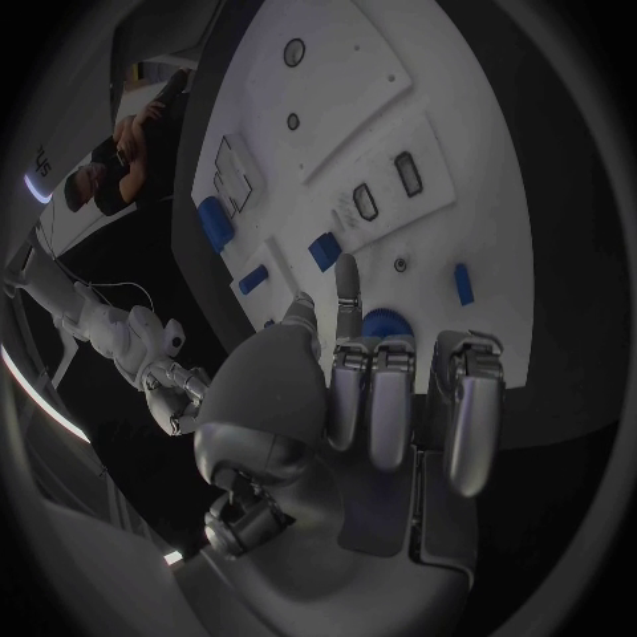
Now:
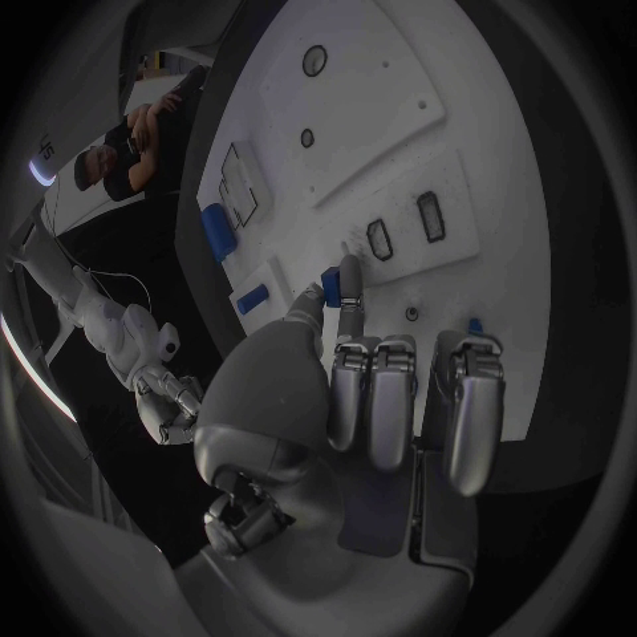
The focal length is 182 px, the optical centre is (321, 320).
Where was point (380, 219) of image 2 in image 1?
[363, 184]
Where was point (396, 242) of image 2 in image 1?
[379, 202]
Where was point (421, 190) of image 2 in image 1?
[397, 152]
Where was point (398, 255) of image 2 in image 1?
[383, 213]
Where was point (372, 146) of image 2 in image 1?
[351, 120]
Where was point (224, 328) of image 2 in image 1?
[227, 319]
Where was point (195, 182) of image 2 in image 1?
[188, 181]
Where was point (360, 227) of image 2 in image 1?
[346, 194]
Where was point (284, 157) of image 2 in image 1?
[273, 142]
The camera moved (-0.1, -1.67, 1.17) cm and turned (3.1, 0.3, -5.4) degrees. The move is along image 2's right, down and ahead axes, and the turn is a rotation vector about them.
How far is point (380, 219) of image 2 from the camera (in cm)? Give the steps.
Match in image 1: (363, 184)
Lens distortion: too large to triangulate
Depth ≈ 10.5 cm
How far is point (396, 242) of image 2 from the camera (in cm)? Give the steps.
Match in image 1: (379, 202)
Lens distortion: too large to triangulate
Depth ≈ 10.6 cm
